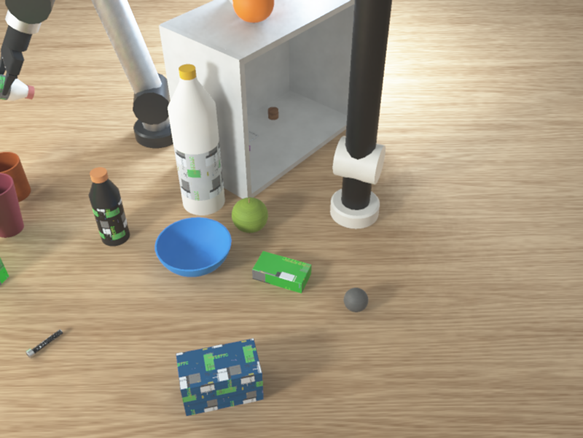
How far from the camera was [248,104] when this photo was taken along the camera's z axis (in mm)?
1479

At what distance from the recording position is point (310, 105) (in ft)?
5.024

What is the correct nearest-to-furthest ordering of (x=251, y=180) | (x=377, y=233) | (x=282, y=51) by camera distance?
(x=377, y=233) < (x=251, y=180) < (x=282, y=51)

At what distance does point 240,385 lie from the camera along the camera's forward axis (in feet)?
2.931

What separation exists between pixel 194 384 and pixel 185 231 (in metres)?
0.373

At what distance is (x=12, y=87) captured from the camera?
51.31 inches

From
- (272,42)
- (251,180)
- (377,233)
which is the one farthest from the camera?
(251,180)

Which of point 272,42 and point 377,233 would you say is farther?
point 377,233

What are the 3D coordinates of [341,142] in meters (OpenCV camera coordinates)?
(0.094, -0.143, 1.137)

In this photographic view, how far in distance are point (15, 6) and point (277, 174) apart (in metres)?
0.609

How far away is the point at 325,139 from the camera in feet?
4.665

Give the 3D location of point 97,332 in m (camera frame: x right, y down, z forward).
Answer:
(-0.330, 0.193, 1.029)

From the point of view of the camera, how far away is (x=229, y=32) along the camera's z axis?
113.6 cm

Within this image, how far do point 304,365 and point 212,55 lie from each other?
1.869 ft

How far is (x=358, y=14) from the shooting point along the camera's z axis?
0.936 meters

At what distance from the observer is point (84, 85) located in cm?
162.7

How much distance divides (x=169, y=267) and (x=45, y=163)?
0.501 meters

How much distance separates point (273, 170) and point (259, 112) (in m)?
0.235

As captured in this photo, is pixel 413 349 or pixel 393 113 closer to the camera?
pixel 413 349

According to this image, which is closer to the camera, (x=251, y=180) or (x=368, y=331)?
(x=368, y=331)

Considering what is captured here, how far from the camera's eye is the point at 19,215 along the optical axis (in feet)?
3.904

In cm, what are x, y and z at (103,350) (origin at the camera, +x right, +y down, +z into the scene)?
(-31.2, 21.8, 100.2)

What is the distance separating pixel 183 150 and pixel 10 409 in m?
0.524
